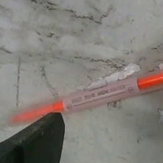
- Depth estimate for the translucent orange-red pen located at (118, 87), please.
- About 19.3 cm
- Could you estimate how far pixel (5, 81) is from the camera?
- About 23.3 cm
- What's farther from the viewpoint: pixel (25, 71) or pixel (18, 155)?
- Pixel (25, 71)
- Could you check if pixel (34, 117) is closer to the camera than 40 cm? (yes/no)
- Yes
